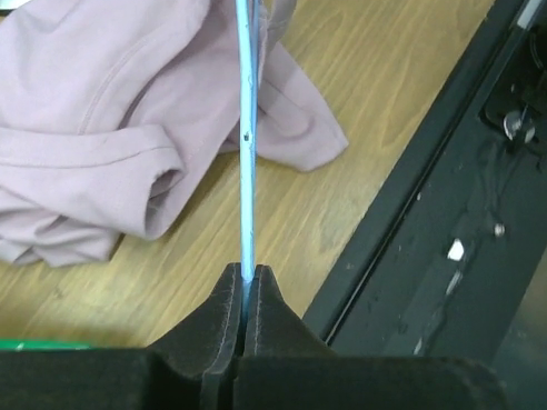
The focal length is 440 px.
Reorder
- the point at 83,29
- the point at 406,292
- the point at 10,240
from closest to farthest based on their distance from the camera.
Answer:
1. the point at 10,240
2. the point at 83,29
3. the point at 406,292

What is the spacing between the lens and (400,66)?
396 millimetres

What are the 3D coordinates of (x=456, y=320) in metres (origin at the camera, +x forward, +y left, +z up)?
(0.357, -0.152, -0.096)

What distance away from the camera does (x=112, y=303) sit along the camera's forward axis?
0.32 m

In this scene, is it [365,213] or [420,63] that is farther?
[420,63]

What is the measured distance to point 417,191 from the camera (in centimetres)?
37.7

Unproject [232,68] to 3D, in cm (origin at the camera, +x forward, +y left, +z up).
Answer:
(34.5, 3.2, 10.7)

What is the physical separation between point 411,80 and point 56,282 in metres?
0.34

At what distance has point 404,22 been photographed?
1.330ft

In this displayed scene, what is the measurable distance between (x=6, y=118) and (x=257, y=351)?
29.3cm

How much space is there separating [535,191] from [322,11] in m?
0.25

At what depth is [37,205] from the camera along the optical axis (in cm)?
28.9

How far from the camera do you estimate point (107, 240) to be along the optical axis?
1.028 ft

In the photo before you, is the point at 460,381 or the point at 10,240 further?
the point at 10,240

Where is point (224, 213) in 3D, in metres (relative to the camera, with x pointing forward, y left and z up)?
(0.346, 0.039, -0.007)

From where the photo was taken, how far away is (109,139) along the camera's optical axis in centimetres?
30.1

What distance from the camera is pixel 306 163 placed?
35.2 centimetres

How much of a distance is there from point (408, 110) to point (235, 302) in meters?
0.33

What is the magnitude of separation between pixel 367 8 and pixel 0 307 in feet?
1.28

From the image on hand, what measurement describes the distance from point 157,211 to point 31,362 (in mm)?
295

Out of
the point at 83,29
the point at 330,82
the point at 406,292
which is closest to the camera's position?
the point at 83,29

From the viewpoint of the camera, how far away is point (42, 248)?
0.30m
